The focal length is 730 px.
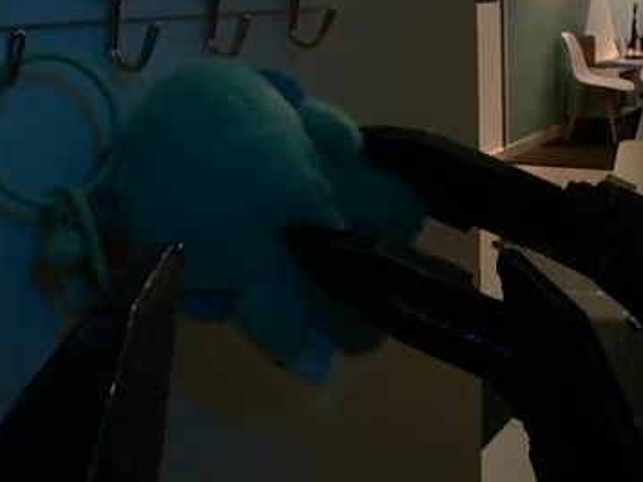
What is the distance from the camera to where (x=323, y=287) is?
174 mm

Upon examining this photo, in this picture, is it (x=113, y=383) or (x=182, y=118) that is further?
(x=182, y=118)

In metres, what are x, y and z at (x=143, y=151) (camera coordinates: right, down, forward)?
(-0.046, -0.023, 0.185)

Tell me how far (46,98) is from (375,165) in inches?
3.84

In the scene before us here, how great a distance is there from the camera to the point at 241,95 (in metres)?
0.180

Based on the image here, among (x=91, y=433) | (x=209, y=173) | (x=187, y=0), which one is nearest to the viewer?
(x=91, y=433)

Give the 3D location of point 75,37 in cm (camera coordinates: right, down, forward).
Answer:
(-7.3, -6.0, 20.8)

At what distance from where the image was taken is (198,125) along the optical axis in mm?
178

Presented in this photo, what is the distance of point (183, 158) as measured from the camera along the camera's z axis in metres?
0.177

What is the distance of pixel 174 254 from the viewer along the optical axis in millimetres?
105

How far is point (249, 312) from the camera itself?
17.5 cm

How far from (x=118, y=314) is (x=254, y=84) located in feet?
0.362

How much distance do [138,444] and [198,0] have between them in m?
0.198

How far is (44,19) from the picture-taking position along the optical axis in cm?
19.9

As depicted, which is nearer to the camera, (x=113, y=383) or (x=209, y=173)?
(x=113, y=383)

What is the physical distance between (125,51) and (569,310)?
0.581 feet

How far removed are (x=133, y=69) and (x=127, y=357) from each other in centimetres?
16.6

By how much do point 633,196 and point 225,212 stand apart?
4.23 inches

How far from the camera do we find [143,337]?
88 mm

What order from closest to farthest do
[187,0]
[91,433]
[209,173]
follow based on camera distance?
[91,433]
[209,173]
[187,0]

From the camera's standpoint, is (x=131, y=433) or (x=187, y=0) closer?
(x=131, y=433)

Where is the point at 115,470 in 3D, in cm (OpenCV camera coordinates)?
(-2.1, 2.3, 7.3)

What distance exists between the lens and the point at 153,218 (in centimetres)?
18.3
